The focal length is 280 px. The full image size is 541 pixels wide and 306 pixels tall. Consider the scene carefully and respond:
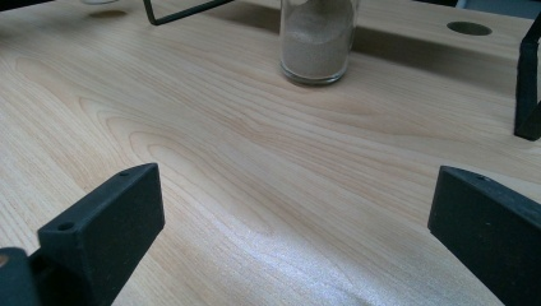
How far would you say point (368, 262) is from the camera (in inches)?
4.68

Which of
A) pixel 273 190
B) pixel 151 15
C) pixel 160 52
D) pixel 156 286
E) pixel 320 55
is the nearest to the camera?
pixel 156 286

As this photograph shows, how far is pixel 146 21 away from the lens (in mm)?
335

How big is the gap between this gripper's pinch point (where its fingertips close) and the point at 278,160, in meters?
0.051

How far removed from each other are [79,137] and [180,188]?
0.086 m

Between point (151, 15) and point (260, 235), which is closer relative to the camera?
point (260, 235)

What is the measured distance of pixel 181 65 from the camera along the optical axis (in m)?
0.251

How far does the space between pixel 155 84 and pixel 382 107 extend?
0.179 meters

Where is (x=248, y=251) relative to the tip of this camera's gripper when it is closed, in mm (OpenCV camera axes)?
(-19, 37, 10)

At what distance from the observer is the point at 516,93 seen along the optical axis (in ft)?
0.708

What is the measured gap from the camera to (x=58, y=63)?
25.4cm

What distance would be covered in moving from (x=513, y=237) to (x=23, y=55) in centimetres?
37.4

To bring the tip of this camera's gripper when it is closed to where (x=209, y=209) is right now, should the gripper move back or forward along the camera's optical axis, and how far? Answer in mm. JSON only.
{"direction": "forward", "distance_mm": 26}

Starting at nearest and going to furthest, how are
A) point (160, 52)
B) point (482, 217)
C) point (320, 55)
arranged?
point (482, 217), point (320, 55), point (160, 52)

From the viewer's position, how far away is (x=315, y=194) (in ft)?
0.477

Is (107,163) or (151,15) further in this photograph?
(151,15)

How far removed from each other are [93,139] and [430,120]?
225mm

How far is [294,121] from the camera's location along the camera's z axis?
19.1 centimetres

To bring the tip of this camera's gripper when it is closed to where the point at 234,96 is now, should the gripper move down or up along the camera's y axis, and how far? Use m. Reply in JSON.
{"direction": "up", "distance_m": 0.050}

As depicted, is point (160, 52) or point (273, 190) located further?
point (160, 52)

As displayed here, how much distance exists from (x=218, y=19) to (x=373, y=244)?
0.316 metres

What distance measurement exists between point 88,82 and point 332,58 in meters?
0.199

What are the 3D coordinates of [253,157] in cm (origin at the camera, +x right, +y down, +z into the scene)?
(-1.0, 0.3, 16.5)

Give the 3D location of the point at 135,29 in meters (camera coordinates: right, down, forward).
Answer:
(-0.153, -0.140, 0.314)

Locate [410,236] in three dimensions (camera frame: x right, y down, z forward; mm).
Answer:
(65, 39, 128)

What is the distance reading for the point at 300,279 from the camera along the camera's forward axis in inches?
4.46

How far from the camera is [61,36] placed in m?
0.300
